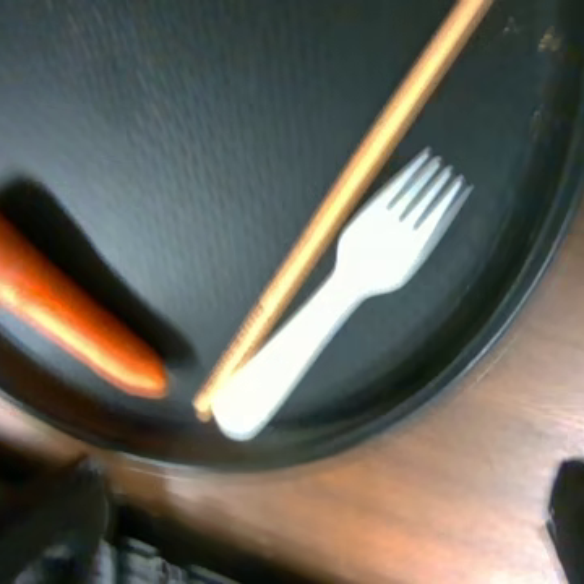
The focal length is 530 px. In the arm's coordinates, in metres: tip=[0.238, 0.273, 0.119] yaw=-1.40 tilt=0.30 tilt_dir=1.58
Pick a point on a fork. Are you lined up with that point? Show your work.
Fork: at (393, 232)
Going straight down, the gripper lands at: (422, 267)
Error right in the image ≈ -0.012 m
Error up in the image ≈ 0.013 m
Image right, in the arm's axes = (cos(yaw), sin(yaw)) = (cos(-1.40), sin(-1.40)) = (0.170, -0.985)
Image up, in the arm's axes = (-sin(yaw), cos(yaw)) = (0.985, 0.170)
Move = error right × image right + error up × image up = -0.012 × (0.170, -0.985) + 0.013 × (0.985, 0.170) = (0.011, 0.014) m
Target = tip + move = (0.238, 0.273) + (0.011, 0.014) = (0.249, 0.287) m
Distance to move = √(0.011² + 0.014²) = 0.018 m
Lined up (within 0.02 m)? 0.018 < 0.02, so yes
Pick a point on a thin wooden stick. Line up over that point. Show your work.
Thin wooden stick: at (443, 47)
Going straight down, the gripper lands at: (422, 267)
Error right in the image ≈ 0.001 m
Error up in the image ≈ 0.078 m
Image right, in the arm's axes = (cos(yaw), sin(yaw)) = (cos(-1.40), sin(-1.40)) = (0.170, -0.985)
Image up, in the arm's axes = (-sin(yaw), cos(yaw)) = (0.985, 0.170)
Move = error right × image right + error up × image up = 0.001 × (0.170, -0.985) + 0.078 × (0.985, 0.170) = (0.077, 0.012) m
Target = tip + move = (0.238, 0.273) + (0.077, 0.012) = (0.315, 0.285) m
Distance to move = √(0.077² + 0.012²) = 0.078 m
Lined up before the move (within 0.02 m)? 0.078 ≥ 0.02, so no
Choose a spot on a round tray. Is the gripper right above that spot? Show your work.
Round tray: at (151, 124)
Going straight down, the gripper lands at: (422, 267)
Error right in the image ≈ -0.115 m
Error up in the image ≈ 0.051 m
Image right, in the arm's axes = (cos(yaw), sin(yaw)) = (cos(-1.40), sin(-1.40)) = (0.170, -0.985)
Image up, in the arm's axes = (-sin(yaw), cos(yaw)) = (0.985, 0.170)
Move = error right × image right + error up × image up = -0.115 × (0.170, -0.985) + 0.051 × (0.985, 0.170) = (0.031, 0.122) m
Target = tip + move = (0.238, 0.273) + (0.031, 0.122) = (0.269, 0.395) m
Distance to move = √(0.031² + 0.122²) = 0.126 m
Lined up (within 0.02 m)? 0.126 ≥ 0.02, so no
